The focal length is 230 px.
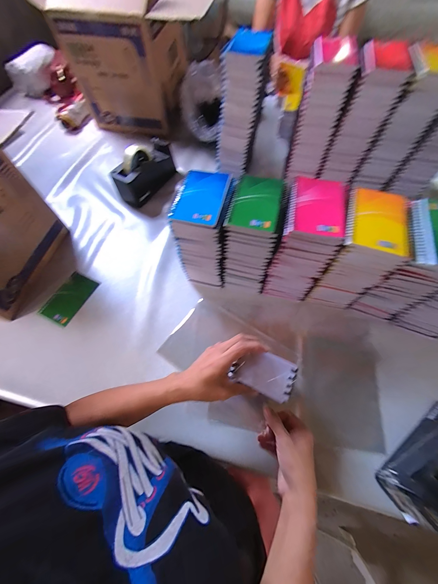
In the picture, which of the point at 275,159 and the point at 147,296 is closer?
the point at 147,296

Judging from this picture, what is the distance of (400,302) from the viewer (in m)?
0.453

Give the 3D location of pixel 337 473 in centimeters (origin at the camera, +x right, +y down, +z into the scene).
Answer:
(19.6, 30.0, 38.2)

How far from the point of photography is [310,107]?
1.774 ft

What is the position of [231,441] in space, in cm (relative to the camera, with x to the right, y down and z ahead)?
(2.3, 27.2, 42.0)

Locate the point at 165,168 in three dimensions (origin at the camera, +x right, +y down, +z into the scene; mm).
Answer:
(-162, -373, 693)

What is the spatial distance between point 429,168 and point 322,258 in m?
0.470

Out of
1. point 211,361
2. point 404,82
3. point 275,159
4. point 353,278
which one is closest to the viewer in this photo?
point 211,361

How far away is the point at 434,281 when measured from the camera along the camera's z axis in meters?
0.381

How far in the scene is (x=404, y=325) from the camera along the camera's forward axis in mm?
505

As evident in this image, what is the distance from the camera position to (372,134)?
553 mm

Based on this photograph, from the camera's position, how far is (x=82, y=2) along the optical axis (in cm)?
74.9

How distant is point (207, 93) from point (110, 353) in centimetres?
82.1

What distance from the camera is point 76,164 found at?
2.412ft

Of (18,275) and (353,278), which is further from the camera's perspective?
(18,275)

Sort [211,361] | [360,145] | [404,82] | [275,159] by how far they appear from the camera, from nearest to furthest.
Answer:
[211,361]
[404,82]
[360,145]
[275,159]

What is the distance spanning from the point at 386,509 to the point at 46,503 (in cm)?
47.5

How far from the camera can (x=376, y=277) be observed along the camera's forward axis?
1.308 feet

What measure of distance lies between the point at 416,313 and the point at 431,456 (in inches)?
9.80

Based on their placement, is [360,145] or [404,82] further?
[360,145]

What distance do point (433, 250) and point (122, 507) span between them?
1.577 ft

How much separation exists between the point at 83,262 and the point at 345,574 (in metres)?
1.395

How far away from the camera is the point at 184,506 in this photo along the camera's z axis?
217mm
